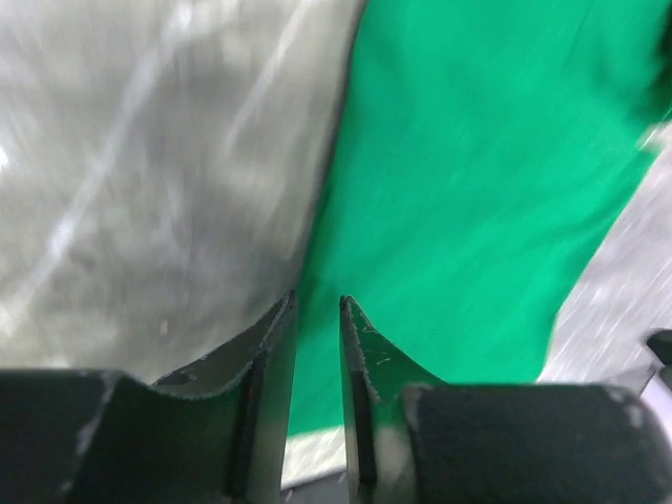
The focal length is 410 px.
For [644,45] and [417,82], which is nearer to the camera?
[417,82]

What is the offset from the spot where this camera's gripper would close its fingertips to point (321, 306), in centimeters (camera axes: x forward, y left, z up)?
(4.2, 0.0, -0.6)

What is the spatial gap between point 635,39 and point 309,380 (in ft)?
0.814

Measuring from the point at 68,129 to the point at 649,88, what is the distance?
11.54 inches

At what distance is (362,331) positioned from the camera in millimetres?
107

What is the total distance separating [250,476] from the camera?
2.66 inches

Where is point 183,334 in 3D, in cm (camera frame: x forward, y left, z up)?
(16.0, 5.9, -3.1)

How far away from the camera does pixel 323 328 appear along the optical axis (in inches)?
7.80

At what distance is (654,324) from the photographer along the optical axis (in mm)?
543

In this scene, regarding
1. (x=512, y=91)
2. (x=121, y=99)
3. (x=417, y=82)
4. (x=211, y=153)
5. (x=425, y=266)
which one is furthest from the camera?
(x=425, y=266)

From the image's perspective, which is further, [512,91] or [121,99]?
[512,91]

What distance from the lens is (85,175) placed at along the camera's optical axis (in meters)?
0.119

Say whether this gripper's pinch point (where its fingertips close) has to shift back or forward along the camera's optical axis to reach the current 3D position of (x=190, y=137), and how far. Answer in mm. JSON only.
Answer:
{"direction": "back", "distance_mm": 20}

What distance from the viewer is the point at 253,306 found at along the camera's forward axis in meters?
0.172

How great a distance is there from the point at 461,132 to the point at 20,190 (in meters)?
0.167

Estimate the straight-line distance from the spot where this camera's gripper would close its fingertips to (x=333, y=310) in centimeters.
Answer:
4.9

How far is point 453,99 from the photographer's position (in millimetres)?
176

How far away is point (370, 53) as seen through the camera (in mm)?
146

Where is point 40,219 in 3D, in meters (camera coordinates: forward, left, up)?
(0.117, 0.085, 0.010)

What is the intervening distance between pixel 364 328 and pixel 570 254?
0.236 metres

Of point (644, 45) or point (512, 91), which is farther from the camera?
point (644, 45)

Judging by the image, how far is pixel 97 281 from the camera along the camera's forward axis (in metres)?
0.134

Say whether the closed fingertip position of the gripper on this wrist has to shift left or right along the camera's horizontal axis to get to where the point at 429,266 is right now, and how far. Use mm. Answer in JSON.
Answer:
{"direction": "right", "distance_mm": 57}

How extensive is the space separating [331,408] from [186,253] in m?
0.129

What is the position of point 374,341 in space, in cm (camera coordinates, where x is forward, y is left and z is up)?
(9.9, -1.0, -2.1)

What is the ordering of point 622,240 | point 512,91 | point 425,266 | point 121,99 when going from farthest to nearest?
point 622,240 > point 425,266 > point 512,91 > point 121,99
